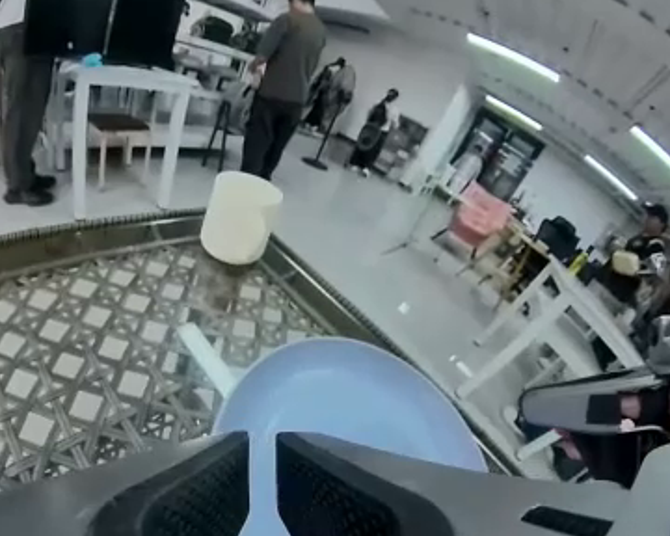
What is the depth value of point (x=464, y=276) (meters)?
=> 3.057 m
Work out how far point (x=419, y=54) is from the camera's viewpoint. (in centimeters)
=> 476.7 cm
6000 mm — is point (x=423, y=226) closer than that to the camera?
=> yep
